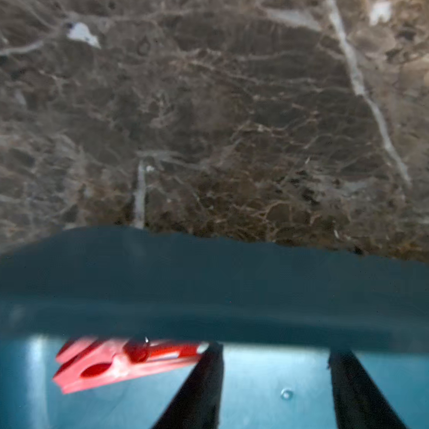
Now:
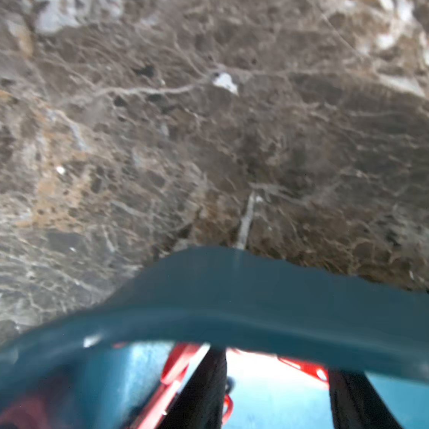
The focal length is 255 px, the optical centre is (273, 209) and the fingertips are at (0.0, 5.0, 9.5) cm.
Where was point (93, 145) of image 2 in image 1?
out of view
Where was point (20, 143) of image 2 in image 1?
out of view
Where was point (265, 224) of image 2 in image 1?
[163, 196]
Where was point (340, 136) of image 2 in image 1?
[231, 86]
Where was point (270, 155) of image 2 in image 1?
[153, 117]
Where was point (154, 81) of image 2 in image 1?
out of view
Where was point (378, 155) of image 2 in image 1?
[278, 104]
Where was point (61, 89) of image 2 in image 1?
out of view
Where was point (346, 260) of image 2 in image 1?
[261, 226]
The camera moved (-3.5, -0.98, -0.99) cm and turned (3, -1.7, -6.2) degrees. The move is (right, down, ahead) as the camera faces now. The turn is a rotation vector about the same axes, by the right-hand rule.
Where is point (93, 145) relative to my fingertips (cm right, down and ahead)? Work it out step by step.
Match in image 1: out of view, so can't triangulate
Depth by eye: about 9.6 cm
Right of the camera = (x - centre x) * depth / focal length = (93 - 273) * 9.6 / 255 = -6.8 cm
Down from the camera = (y - centre y) * depth / focal length = (145 - 209) * 9.6 / 255 = -2.4 cm
Offset = (right, down, depth) - fingertips = (-6.8, -2.4, 9.6) - (0.0, 5.0, 9.5) = (-6.8, -7.4, 0.1) cm
Between the fingers? no
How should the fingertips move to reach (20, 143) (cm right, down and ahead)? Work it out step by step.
Match in image 1: out of view, so can't triangulate
Depth by eye: about 9.4 cm
Right of the camera = (x - centre x) * depth / focal length = (20 - 273) * 9.4 / 255 = -9.3 cm
Down from the camera = (y - centre y) * depth / focal length = (143 - 209) * 9.4 / 255 = -2.4 cm
Offset = (right, down, depth) - fingertips = (-9.3, -2.4, 9.4) - (0.0, 5.0, 9.5) = (-9.3, -7.4, -0.1) cm
Between the fingers? no
